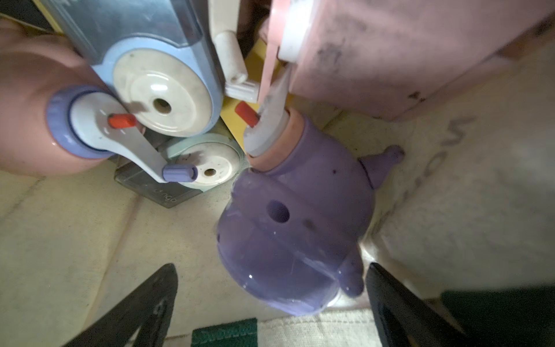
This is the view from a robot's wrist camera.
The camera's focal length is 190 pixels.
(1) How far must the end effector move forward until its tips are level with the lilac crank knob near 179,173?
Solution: 5.3cm forward.
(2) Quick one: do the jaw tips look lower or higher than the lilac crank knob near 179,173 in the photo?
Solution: In the photo, the jaw tips appear lower than the lilac crank knob near 179,173.
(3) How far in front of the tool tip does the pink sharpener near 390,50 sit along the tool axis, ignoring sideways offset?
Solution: About 1.1cm.
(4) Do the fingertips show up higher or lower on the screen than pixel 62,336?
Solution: In the photo, the fingertips appear higher than pixel 62,336.
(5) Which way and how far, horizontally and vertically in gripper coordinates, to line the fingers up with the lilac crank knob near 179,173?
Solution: The gripper should go 6.4cm to the left and 2.7cm up.
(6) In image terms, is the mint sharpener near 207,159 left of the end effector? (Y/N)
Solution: Y.
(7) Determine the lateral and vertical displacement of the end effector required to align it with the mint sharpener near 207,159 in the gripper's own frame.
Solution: In the gripper's frame, pointing the fingers straight at the mint sharpener near 207,159 calls for a shift of 5.0cm to the left and 3.0cm up.
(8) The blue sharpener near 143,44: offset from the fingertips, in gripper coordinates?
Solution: The hand-frame displacement from the fingertips to the blue sharpener near 143,44 is 5.8cm to the left, 9.5cm up and 3.7cm forward.
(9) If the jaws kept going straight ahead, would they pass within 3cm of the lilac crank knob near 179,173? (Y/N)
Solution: N.
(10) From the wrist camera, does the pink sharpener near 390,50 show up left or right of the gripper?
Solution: The pink sharpener near 390,50? right.
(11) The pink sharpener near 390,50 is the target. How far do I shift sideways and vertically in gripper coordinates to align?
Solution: Aligning the claw with the pink sharpener near 390,50 in gripper coordinates takes 3.8cm to the right and 9.2cm up.
